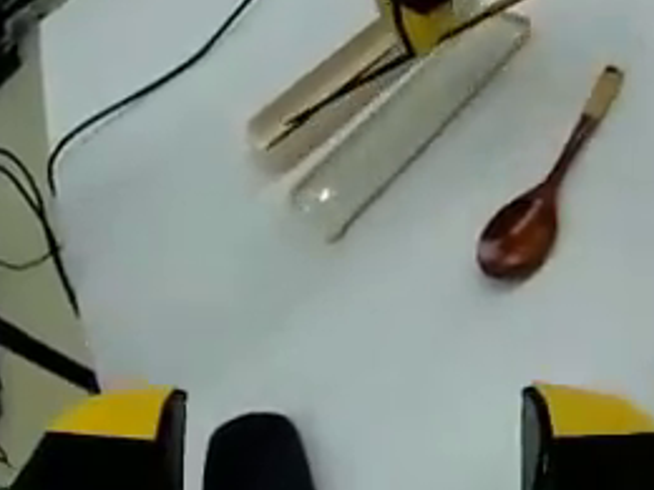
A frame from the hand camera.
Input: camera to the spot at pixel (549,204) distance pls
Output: 0.291 metres
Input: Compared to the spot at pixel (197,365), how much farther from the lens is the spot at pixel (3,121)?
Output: 2.465 metres
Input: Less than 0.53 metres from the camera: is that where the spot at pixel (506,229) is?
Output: Yes
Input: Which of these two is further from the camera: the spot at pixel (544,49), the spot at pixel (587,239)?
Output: The spot at pixel (544,49)
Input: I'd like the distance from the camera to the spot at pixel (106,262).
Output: 0.440 metres
